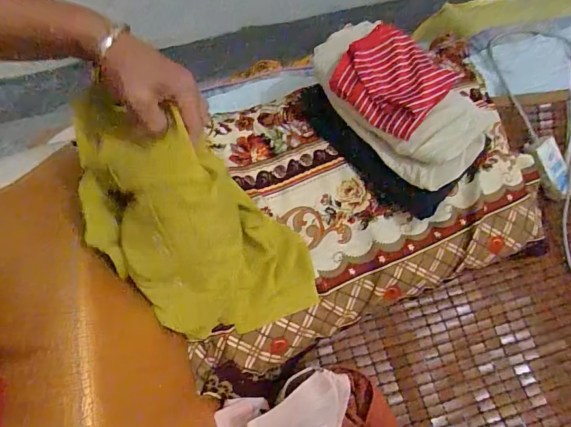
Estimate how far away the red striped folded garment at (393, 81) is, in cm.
55.6
